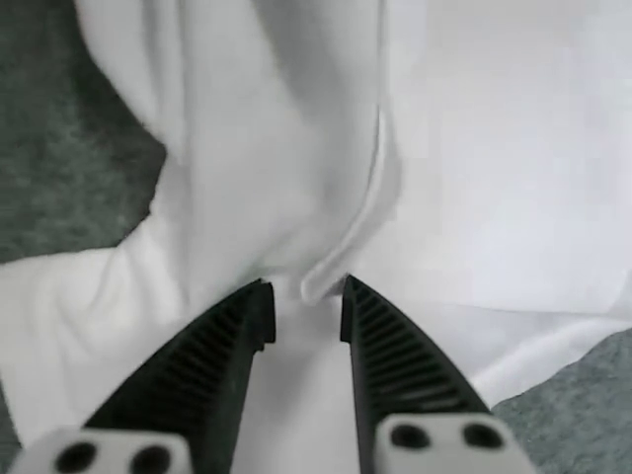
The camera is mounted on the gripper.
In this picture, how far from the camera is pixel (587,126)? 14.3cm.
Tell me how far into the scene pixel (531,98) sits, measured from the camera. 13.6cm.
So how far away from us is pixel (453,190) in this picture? 14.0cm.
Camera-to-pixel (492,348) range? 15.9cm.
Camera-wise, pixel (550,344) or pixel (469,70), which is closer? Pixel (469,70).
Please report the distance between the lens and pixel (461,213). 14.3cm.
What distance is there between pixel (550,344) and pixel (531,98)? 9.0cm.
